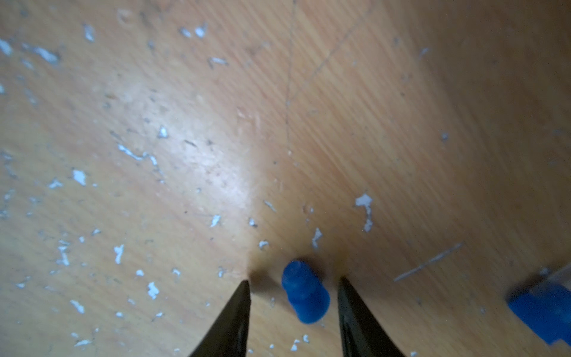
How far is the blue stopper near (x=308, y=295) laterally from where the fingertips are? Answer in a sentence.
That's 0.8cm right.

